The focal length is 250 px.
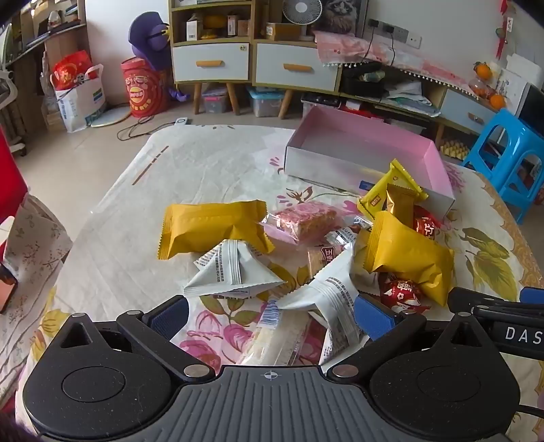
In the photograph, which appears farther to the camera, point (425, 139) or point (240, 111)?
point (240, 111)

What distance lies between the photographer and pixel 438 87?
2.921 ft

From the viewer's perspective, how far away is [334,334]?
7.20 inches

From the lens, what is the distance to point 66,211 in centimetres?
75.7

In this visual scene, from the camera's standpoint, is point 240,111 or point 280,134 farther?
point 240,111

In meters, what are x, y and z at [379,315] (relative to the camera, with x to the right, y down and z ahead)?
(0.049, 0.036, 0.104)

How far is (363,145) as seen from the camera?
43.3 centimetres

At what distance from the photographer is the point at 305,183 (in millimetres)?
356

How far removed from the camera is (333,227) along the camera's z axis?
27.5 cm

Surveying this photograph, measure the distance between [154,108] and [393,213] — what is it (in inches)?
54.34

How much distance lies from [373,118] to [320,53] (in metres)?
0.406

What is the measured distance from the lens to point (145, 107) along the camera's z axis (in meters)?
1.148

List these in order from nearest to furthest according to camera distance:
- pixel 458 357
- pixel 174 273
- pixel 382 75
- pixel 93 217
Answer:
pixel 458 357
pixel 174 273
pixel 93 217
pixel 382 75

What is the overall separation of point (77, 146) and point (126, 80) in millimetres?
458

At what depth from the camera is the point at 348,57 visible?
0.856m

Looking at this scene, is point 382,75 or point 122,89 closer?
point 382,75

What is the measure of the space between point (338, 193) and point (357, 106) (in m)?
0.956

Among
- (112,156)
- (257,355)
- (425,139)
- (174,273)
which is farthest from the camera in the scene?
(112,156)

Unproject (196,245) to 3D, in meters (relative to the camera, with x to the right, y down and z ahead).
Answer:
(-0.079, 0.011, 0.256)

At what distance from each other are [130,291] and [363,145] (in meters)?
0.442

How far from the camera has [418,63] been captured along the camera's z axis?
0.837 meters

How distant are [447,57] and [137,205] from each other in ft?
5.347

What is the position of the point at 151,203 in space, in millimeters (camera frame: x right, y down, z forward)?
(-164, -44, 315)
